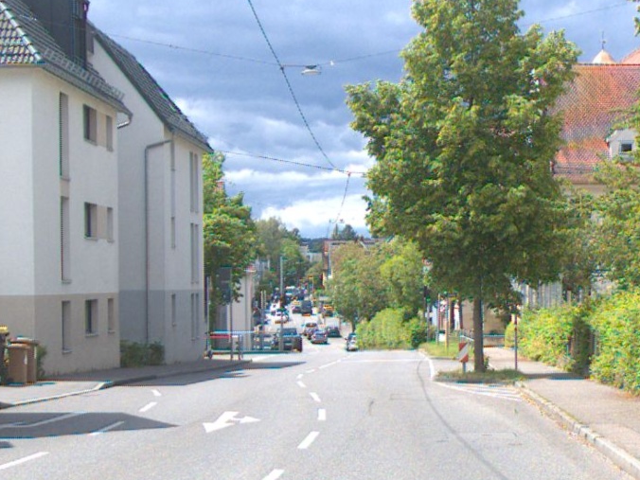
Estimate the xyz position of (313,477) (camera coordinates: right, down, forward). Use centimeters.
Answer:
(-6, 233, 1569)

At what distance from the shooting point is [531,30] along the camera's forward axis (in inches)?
1643

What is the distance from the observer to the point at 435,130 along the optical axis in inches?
1617

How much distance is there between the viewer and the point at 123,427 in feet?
76.9

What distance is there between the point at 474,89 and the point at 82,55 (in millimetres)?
14249

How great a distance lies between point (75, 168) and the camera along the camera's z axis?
4557 cm

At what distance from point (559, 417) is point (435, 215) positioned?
15147 millimetres

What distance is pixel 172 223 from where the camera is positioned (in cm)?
5962

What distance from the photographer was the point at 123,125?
5826cm

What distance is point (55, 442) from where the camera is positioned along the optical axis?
2058cm

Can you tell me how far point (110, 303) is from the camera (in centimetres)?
5065

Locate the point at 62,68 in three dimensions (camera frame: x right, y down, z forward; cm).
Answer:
(-714, -453, 4352)

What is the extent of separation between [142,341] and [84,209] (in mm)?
12163

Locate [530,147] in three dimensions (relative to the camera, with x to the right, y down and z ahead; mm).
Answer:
(5705, -2403, 41256)

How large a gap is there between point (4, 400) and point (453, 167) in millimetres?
14634

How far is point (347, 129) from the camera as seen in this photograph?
42.3 m

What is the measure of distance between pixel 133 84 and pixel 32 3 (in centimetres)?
1085
